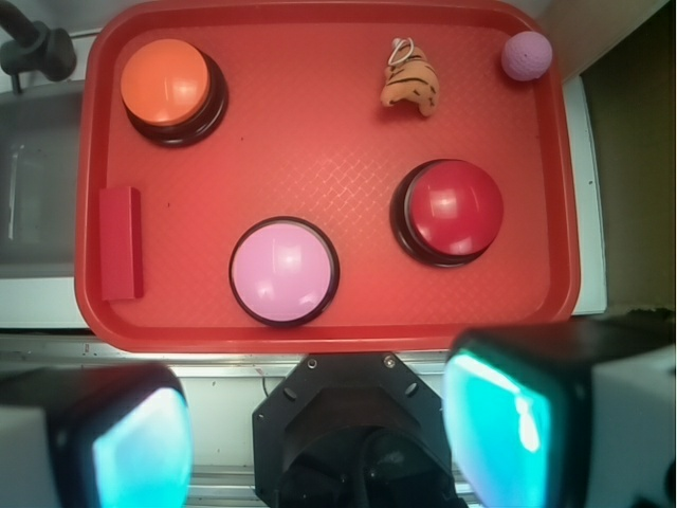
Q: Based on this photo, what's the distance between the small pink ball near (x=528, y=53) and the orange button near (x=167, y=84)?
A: about 29.0 centimetres
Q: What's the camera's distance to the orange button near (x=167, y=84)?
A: about 26.0 centimetres
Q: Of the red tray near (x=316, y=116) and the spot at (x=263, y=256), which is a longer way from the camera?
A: the red tray near (x=316, y=116)
